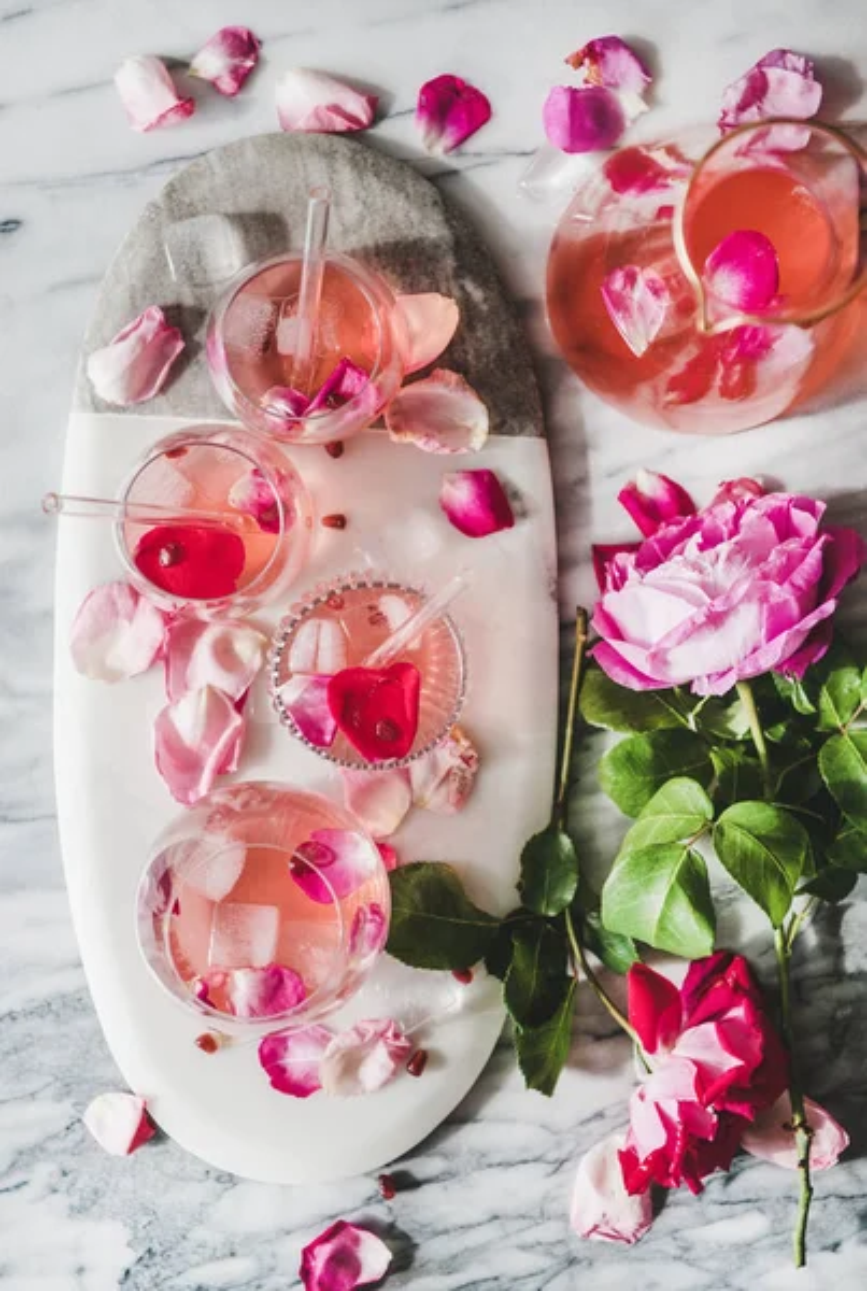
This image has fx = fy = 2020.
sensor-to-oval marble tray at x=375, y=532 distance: 79.1 centimeters.
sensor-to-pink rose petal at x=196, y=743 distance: 78.3 centimeters.
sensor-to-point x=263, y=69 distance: 81.2 centimeters.
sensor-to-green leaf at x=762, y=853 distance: 72.6 centimeters.
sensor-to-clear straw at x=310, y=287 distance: 75.0 centimeters.
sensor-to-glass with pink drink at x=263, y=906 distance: 74.2 centimeters.
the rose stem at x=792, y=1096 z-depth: 77.6 centimeters.
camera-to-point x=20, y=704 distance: 83.5 centimeters.
